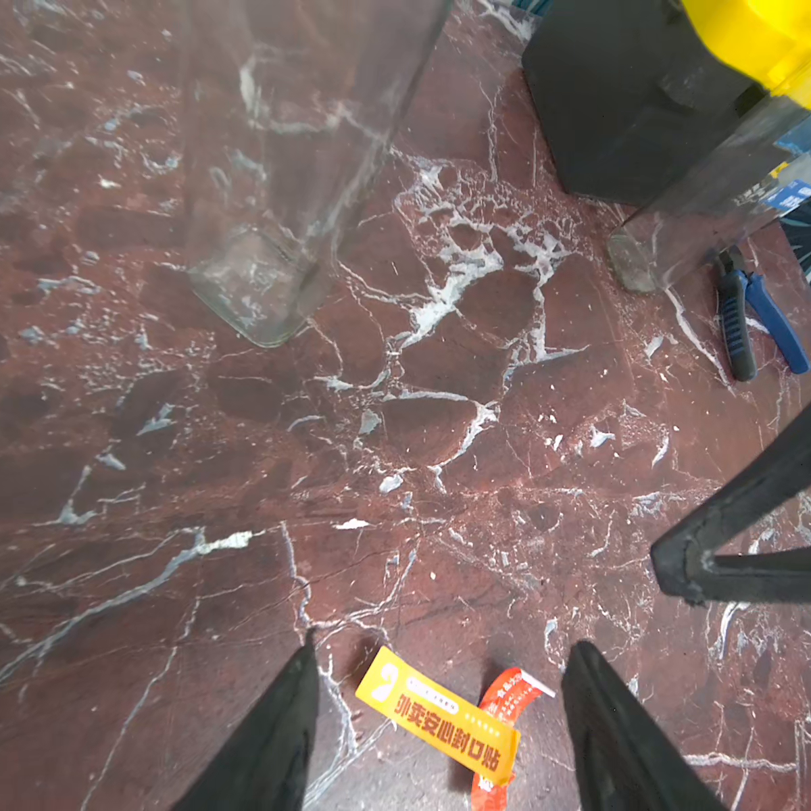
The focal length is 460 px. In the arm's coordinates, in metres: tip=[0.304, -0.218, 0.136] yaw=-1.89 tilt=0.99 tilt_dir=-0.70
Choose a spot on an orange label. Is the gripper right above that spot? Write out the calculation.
Orange label: at (465, 733)
Spot straight below the gripper: (304, 640)
Gap right in the picture ≈ 0.072 m
Gap up in the picture ≈ -0.036 m
Picture right, in the arm's axes = (cos(yaw), sin(yaw)) = (cos(-1.89), sin(-1.89)) = (-0.314, -0.949)
Picture up, in the arm's axes = (-sin(yaw), cos(yaw)) = (0.949, -0.314)
Move = gap right × picture right + gap up × picture up = 0.072 × (-0.314, -0.949) + (-0.036) × (0.949, -0.314) = (-0.057, -0.057) m
Target = tip + move = (0.304, -0.218) + (-0.057, -0.057) = (0.247, -0.275) m
Length of the move = √((-0.057)² + (-0.057)²) = 0.081 m
Lined up (within 0.02 m)? 0.081 ≥ 0.02, so no
